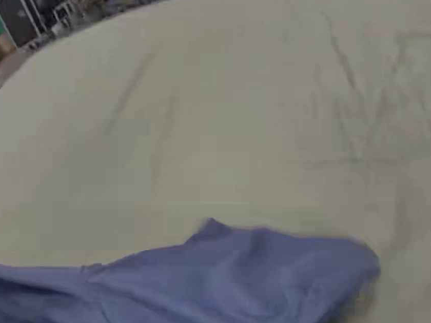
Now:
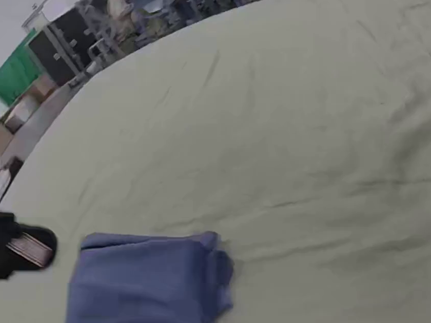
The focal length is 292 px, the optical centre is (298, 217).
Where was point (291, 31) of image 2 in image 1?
[236, 43]
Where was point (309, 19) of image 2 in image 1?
[265, 28]
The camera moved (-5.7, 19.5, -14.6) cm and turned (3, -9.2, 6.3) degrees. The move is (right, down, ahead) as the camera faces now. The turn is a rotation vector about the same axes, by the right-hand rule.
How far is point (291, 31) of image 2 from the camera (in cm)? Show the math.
In image 1: (236, 43)
Lens distortion: too large to triangulate
Estimated depth ≈ 67.7 cm
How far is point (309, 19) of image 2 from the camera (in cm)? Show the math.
In image 1: (265, 28)
Lens distortion: too large to triangulate
Estimated depth ≈ 70.5 cm
